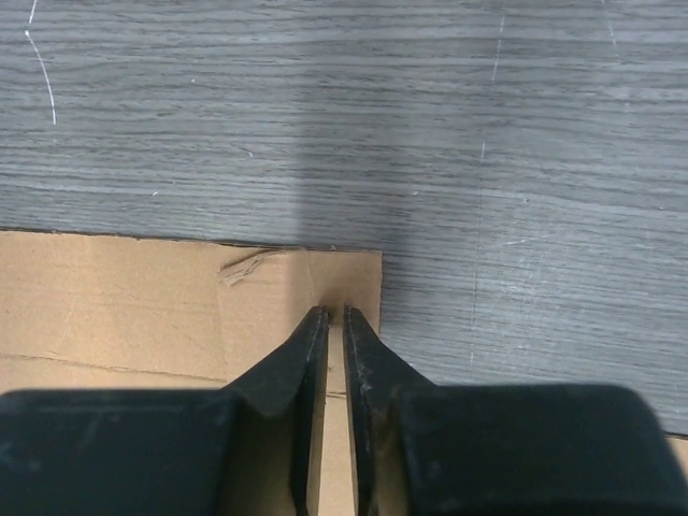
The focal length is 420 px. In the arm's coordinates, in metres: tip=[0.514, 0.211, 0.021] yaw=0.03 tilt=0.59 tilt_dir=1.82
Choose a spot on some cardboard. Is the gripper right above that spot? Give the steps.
Cardboard: pixel (129, 301)
Where the gripper would land: (333, 309)
Error right in the image: about -0.082 m
Error up in the image: about -0.003 m
Image right, in the arm's axes = (cos(yaw), sin(yaw)) = (cos(0.03), sin(0.03)) = (1.000, 0.030)
Image up, in the arm's axes = (-sin(yaw), cos(yaw)) = (-0.030, 1.000)
Move = error right * image right + error up * image up = -0.082 * (1.000, 0.030) + (-0.003) * (-0.030, 1.000) = (-0.082, -0.005) m
New position = tip + move = (0.514, 0.211) + (-0.082, -0.005) = (0.432, 0.206) m
Length of the move = sqrt((-0.082)^2 + (-0.005)^2) = 0.082 m
Lined up (within 0.02 m)? 0.082 >= 0.02, so no
